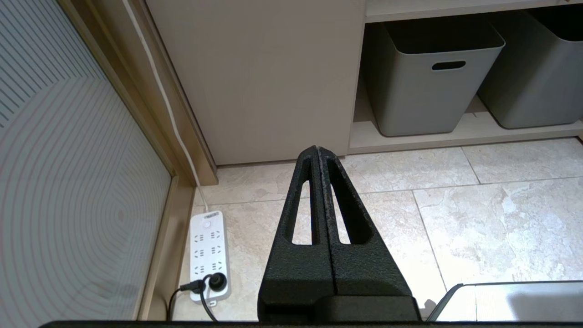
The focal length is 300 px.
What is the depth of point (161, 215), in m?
0.725
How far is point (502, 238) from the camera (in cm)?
75.7
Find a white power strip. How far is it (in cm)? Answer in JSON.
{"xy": [209, 255], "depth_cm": 74.4}
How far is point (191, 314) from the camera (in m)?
0.685
